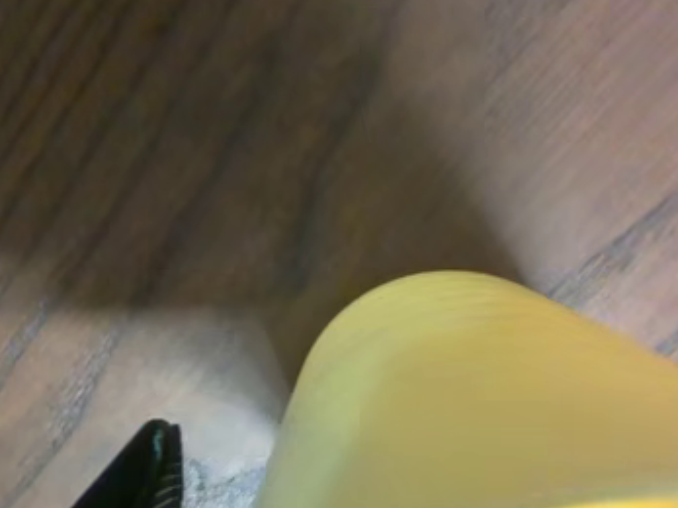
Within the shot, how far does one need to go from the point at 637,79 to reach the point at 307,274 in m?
0.073

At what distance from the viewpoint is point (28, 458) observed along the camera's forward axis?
0.128m

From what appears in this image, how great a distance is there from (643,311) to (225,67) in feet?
0.319

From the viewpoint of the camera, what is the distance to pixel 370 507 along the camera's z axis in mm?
65

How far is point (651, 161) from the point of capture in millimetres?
134

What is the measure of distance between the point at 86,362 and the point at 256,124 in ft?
0.198

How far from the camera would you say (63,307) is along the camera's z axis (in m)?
0.123

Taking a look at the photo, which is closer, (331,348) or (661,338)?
(331,348)

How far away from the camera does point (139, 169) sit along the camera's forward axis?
0.395 feet

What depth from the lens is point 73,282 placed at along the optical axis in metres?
0.122

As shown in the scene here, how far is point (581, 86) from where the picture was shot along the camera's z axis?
0.425 feet

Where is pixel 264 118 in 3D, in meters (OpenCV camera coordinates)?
(-0.015, -0.026, 0.122)

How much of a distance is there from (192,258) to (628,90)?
0.090 meters

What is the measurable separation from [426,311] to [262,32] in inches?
2.35

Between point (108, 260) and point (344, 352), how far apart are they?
0.051 m

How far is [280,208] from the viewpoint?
126mm

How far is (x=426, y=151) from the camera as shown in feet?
0.419

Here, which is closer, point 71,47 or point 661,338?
point 71,47

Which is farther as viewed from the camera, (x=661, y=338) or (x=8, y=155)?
(x=661, y=338)

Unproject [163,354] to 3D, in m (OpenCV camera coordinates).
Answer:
(-0.036, 0.021, 0.128)

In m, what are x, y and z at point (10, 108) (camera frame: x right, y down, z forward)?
(-0.064, -0.028, 0.114)
